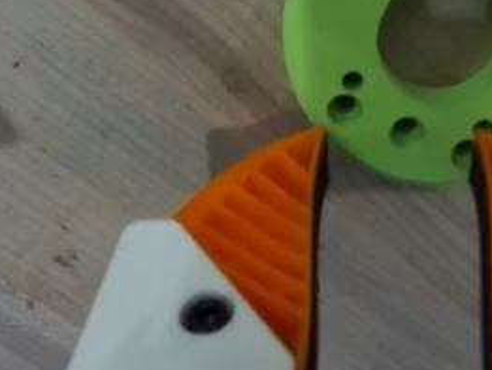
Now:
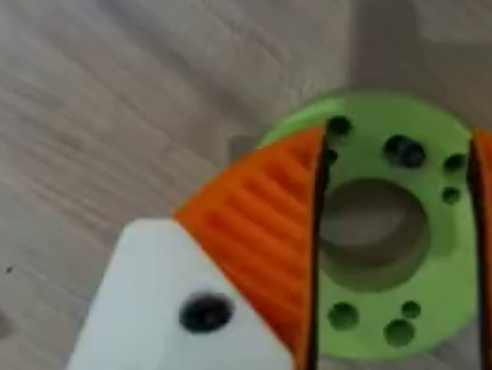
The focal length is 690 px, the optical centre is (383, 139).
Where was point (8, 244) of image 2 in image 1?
[14, 33]
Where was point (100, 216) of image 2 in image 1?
[124, 4]
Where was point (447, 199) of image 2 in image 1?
out of view
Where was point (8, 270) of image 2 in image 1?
[15, 65]
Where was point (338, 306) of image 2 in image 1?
[400, 123]
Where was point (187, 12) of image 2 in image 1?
out of view
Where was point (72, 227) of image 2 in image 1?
[91, 17]
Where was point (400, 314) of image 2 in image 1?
[471, 132]
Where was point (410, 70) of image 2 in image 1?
out of view
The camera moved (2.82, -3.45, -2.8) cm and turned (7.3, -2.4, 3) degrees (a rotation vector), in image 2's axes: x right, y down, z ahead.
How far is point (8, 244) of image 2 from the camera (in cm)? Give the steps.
Match in image 1: (14, 33)
Lens distortion: small
With the camera's turn undone = (14, 33) rotated by (-7.3, 2.4, -3) degrees = (51, 141)
Disparity in y = 141 - 244 = -103 px
Pixels from centre = 141 - 139 = 2 px
Depth = (focal length * move down - pixels from centre * move ahead) / disparity = (690 * (-3.45) - 2 * (-2.8)) / (-103) = (-2380.5 - (-5.6)) / (-103) = -2374.9 / (-103) = 23.1 cm
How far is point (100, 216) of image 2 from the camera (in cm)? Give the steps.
Match in image 1: (124, 4)
Lens distortion: small
With the camera's turn undone = (124, 4) rotated by (-7.3, 2.4, -3) degrees = (156, 107)
Disparity in y = 107 - 216 = -109 px
Pixels from centre = 107 - 139 = -32 px
Depth = (focal length * move down - pixels from centre * move ahead) / disparity = (690 * (-3.45) - (-32) * (-2.8)) / (-109) = (-2380.5 - 89.6) / (-109) = -2470.1 / (-109) = 22.7 cm
